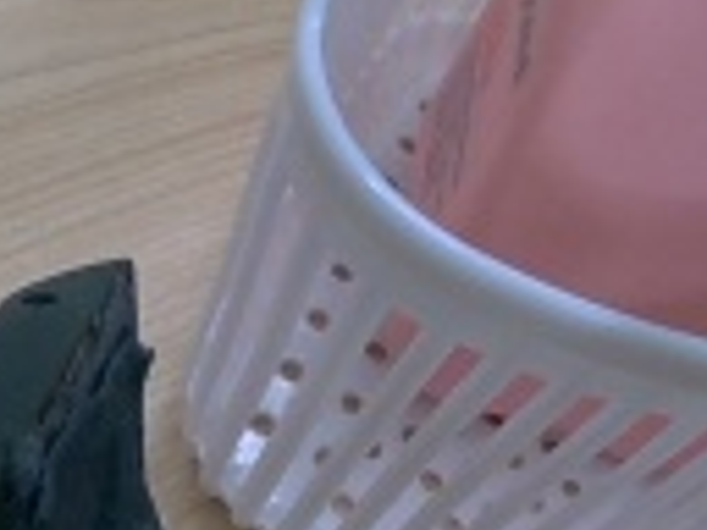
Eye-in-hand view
What is the distance between the camera and the surface at (527,521) in inches? Digits only.
6.1
Find the distance between the surface at (118,96) and the camera. Measure in inches. Digits only.
8.8
Is the surface at (643,367) or is the surface at (201,494) the farther one from the camera?
surface at (201,494)
Is the surface at (566,46) nearer the camera than the surface at (140,184), or is it the reverse?
surface at (566,46)
